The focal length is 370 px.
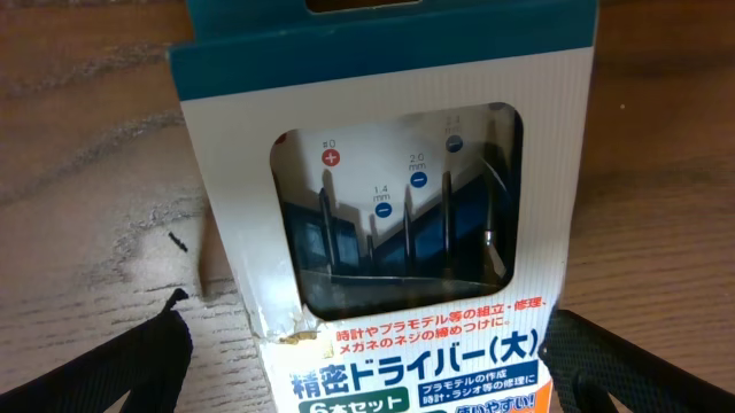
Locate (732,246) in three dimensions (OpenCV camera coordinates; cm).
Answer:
(11.3, 1.3, 11.4)

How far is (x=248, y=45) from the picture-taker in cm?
6.2

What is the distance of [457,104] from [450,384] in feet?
0.236

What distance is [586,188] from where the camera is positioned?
0.102 meters

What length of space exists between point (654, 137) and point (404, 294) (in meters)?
0.078

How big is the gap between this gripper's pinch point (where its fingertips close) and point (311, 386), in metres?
0.017

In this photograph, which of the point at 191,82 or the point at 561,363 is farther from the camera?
the point at 561,363

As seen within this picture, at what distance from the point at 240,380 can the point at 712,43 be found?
15.9cm

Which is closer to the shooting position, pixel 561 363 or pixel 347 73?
pixel 347 73

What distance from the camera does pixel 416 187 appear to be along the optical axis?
0.267 feet

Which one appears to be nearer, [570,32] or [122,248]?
[570,32]

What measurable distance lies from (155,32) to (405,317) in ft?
0.275

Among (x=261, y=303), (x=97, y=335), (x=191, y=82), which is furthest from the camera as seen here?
(x=97, y=335)

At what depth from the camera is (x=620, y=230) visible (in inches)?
4.27

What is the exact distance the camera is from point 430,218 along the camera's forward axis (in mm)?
84

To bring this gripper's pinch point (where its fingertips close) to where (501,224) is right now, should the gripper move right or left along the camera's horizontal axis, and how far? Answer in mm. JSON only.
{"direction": "right", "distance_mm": 31}

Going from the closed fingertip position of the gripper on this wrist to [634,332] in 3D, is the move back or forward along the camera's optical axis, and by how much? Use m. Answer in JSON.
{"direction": "forward", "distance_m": 0.030}

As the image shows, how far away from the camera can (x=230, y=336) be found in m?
0.112

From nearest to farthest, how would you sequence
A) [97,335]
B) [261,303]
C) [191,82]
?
[191,82] < [261,303] < [97,335]

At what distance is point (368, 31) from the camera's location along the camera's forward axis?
6.3 centimetres

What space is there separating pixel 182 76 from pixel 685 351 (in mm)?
176

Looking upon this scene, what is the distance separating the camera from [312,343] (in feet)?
0.293

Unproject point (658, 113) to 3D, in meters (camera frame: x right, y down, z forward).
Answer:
(0.076, -0.024, 0.095)

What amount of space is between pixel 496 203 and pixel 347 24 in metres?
0.049

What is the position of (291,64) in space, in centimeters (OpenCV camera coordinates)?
(-1.3, -2.4, 6.4)

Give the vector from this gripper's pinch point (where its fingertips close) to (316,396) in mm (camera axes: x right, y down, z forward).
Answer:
(-12, 15, 1)

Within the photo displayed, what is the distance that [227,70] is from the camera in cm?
6.4
